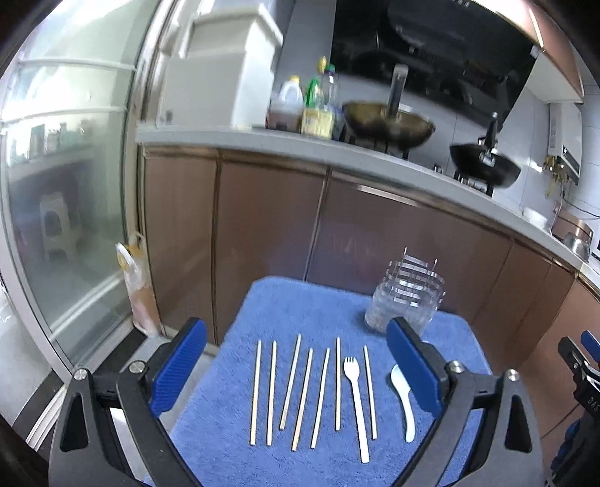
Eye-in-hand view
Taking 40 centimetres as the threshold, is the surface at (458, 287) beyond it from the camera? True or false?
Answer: true
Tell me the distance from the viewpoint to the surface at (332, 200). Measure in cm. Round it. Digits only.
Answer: 49
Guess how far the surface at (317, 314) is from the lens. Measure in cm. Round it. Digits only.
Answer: 48
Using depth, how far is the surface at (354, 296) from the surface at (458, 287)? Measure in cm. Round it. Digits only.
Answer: 31
